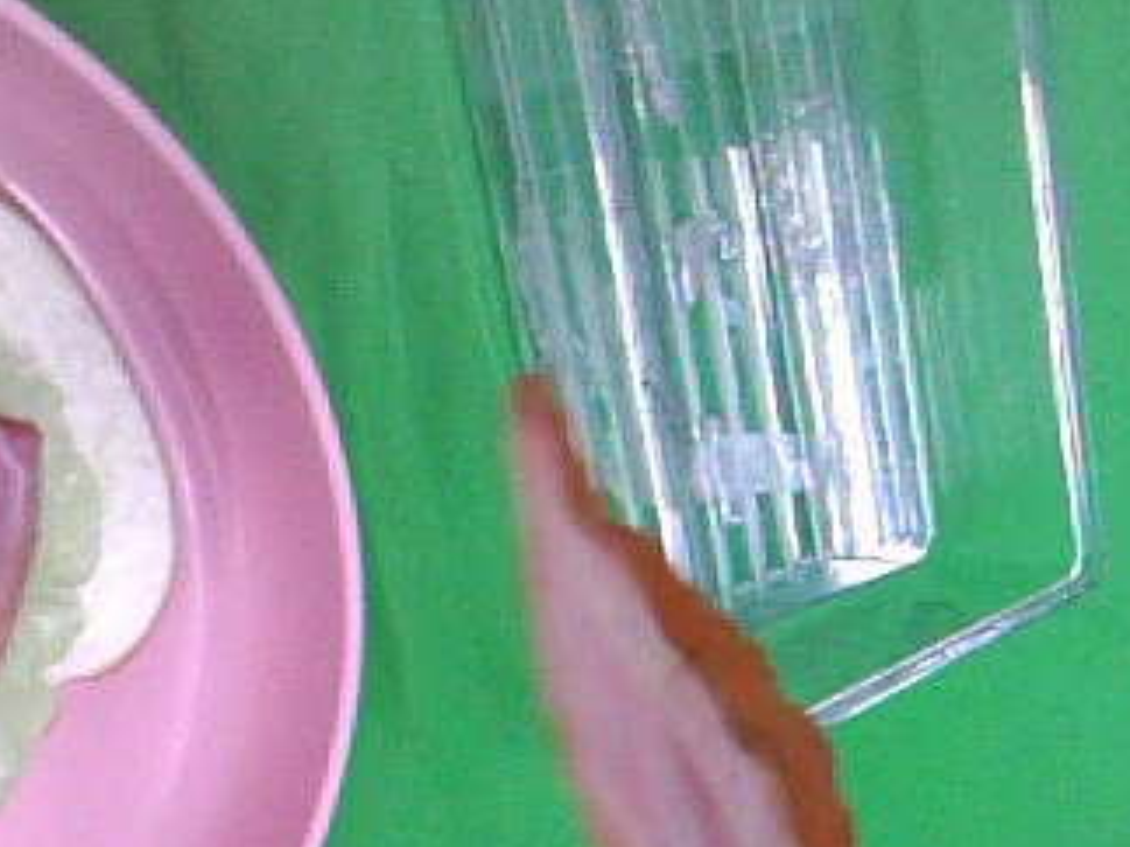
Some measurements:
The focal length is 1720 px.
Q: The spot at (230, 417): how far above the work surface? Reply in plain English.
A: Relative to the work surface, the height of the spot at (230, 417) is 18 mm.
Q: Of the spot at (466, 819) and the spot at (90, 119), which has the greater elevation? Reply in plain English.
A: Of the spot at (466, 819) and the spot at (90, 119), the spot at (90, 119) is higher.
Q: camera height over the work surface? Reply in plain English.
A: The lens's height over the work surface is 290 mm.
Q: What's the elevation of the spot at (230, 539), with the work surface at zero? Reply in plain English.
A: Measured up from the work surface, the spot at (230, 539) is at 15 mm.
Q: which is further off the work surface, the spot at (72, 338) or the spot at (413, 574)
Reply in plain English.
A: Of the spot at (72, 338) and the spot at (413, 574), the spot at (72, 338) is higher.
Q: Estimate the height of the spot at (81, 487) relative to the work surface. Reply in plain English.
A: Measured up from the work surface, the spot at (81, 487) is at 27 mm.
